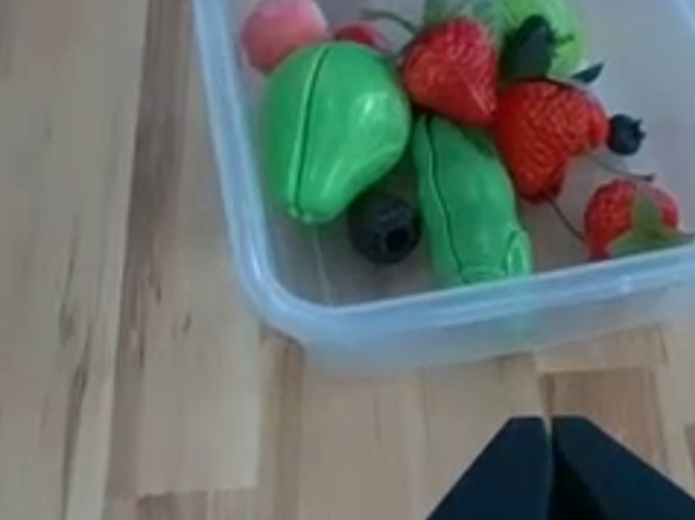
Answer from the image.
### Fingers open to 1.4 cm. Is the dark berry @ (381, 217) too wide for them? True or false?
true

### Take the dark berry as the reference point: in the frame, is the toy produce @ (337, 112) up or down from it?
up

